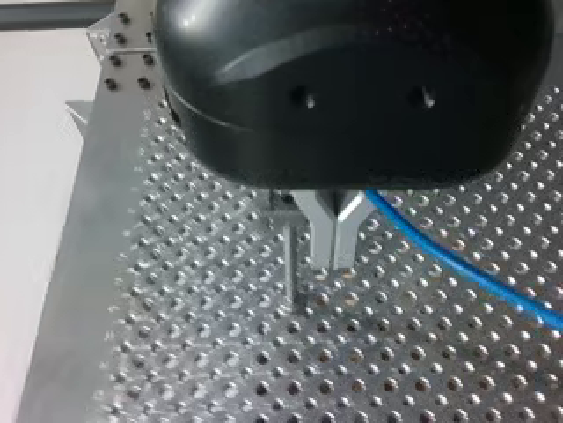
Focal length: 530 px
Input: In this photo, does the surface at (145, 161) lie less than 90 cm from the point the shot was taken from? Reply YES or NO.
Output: YES
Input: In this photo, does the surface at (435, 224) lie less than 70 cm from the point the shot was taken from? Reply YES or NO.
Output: YES
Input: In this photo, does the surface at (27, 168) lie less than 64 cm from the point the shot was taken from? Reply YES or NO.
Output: YES
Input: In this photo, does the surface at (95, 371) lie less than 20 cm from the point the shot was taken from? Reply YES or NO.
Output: NO
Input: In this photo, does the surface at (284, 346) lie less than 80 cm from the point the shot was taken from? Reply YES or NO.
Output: YES
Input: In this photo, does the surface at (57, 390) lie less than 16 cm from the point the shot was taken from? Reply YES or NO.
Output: NO
